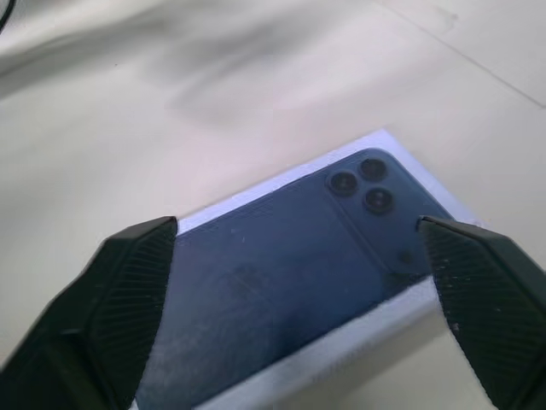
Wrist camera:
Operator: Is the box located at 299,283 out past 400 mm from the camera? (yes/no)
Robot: No
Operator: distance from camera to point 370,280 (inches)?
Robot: 6 in.
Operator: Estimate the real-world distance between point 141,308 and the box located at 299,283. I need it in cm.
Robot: They're about 8 cm apart.
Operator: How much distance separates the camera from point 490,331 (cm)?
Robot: Roughly 7 cm from the viewpoint.
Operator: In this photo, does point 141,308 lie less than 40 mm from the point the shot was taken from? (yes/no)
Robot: No
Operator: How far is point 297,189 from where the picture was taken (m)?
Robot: 0.18 m, roughly.
